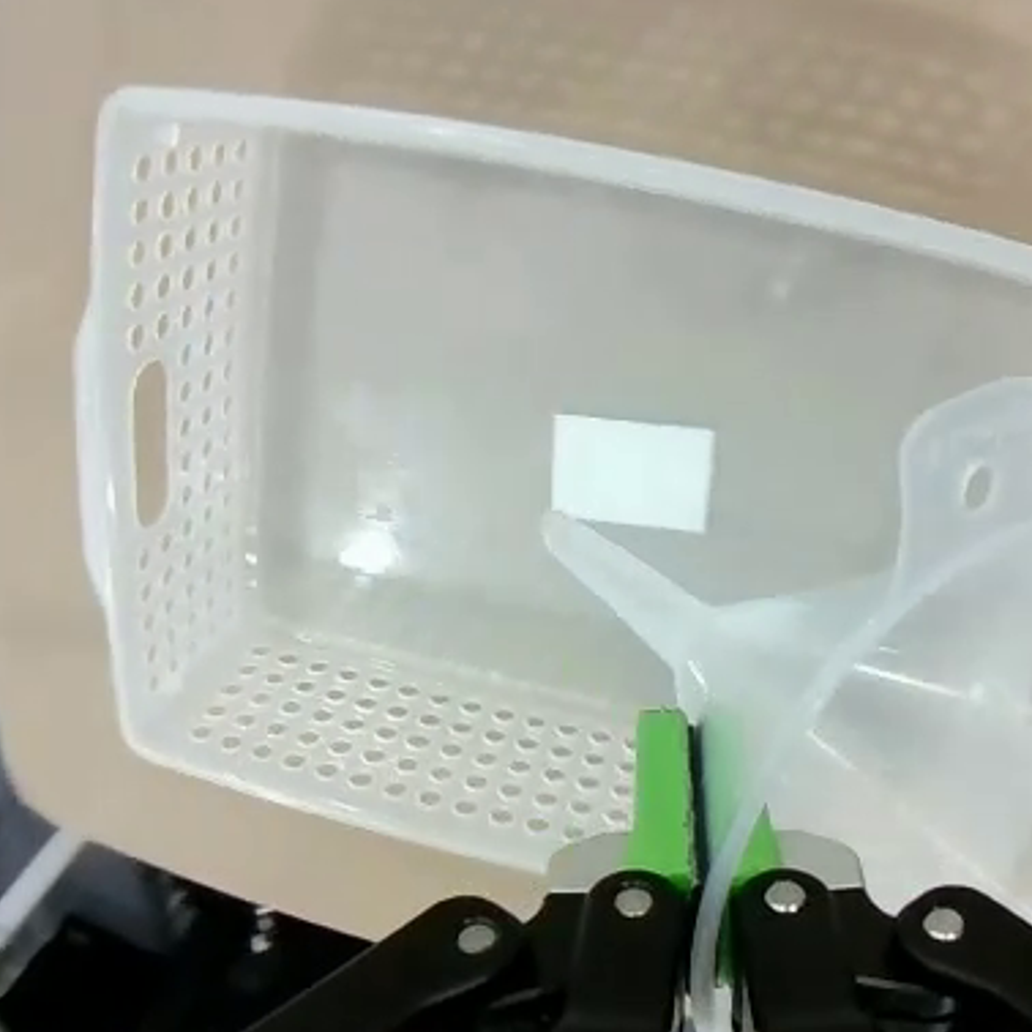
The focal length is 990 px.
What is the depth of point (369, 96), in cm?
27.3
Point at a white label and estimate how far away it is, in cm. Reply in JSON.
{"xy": [634, 470], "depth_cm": 31.5}
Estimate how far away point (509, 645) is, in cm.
34.9
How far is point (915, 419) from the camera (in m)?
0.296
